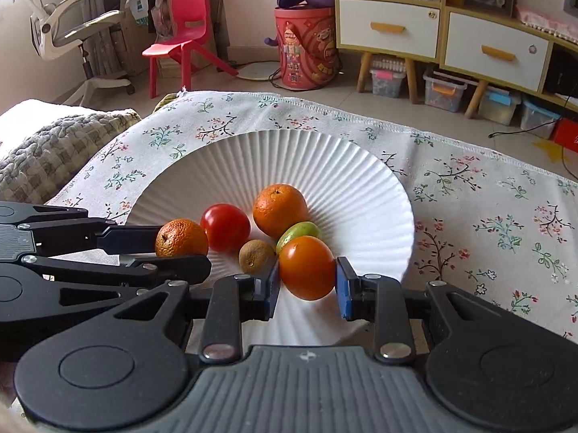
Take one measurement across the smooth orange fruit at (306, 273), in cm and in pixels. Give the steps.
True size ≈ 3.2 cm
Edge pixels: (306, 235), (306, 300)
Apparent size = 300 - 235 = 65 px
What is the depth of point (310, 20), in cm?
101.8
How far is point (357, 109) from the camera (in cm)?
106.6
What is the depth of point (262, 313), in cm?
9.3
